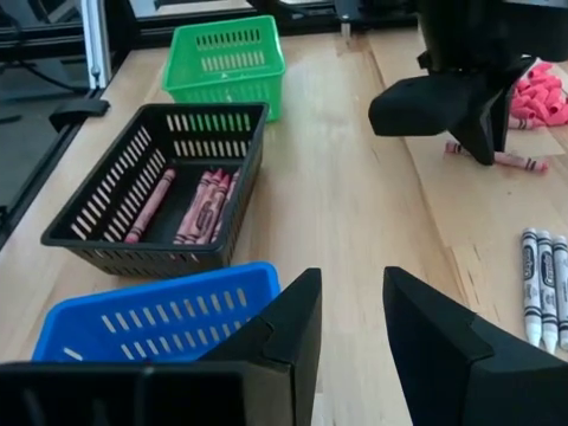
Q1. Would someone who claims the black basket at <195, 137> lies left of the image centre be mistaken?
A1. No.

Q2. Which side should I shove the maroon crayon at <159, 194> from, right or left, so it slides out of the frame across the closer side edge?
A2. Right.

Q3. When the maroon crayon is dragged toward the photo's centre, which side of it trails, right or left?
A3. Left.

